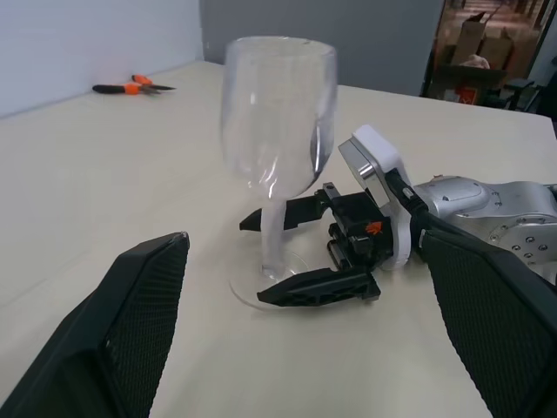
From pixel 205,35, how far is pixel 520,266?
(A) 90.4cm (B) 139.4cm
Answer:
A
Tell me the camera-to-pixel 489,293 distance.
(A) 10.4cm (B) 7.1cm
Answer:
B
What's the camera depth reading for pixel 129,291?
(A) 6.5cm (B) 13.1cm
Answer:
A
